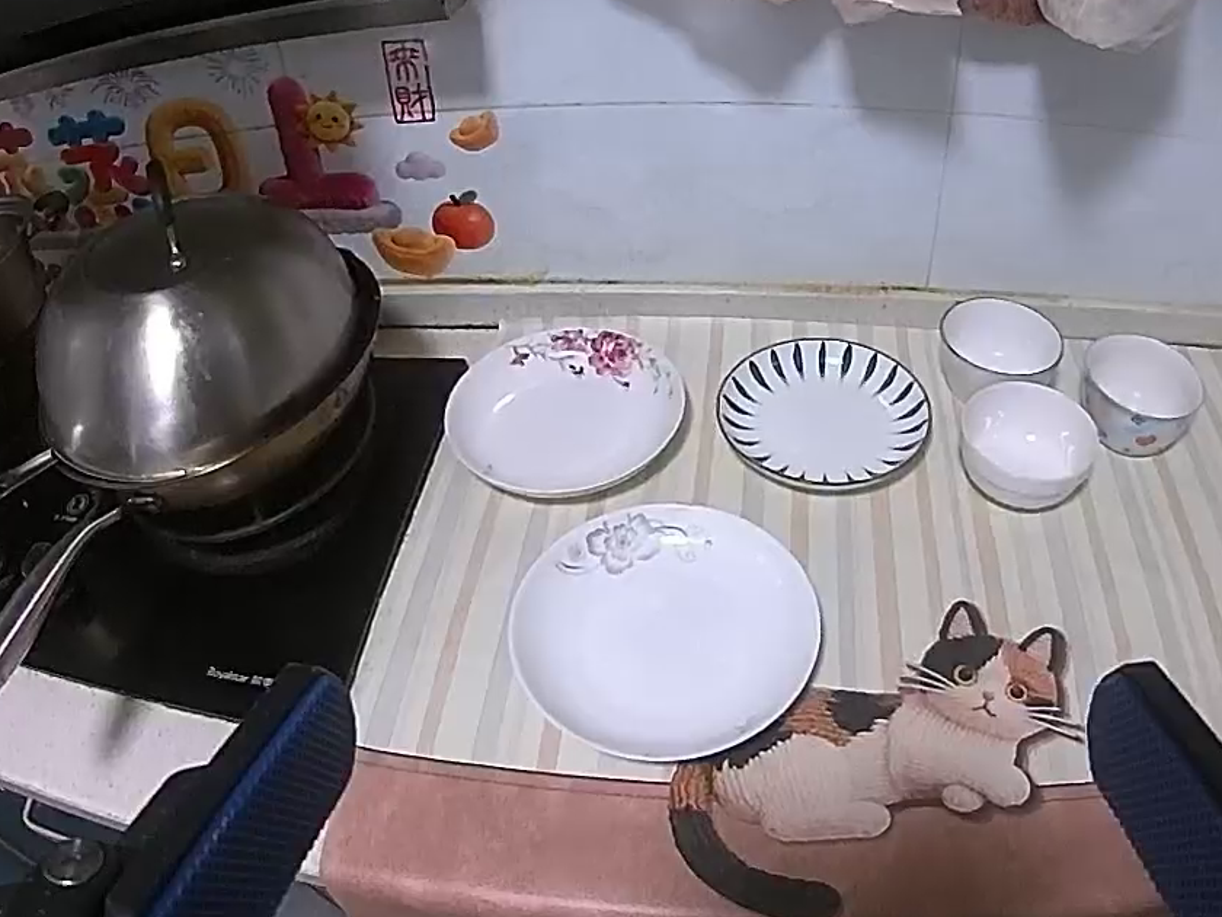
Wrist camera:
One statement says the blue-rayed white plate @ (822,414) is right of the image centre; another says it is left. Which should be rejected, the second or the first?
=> the second
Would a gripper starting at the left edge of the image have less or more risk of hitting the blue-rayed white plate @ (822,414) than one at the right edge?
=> less
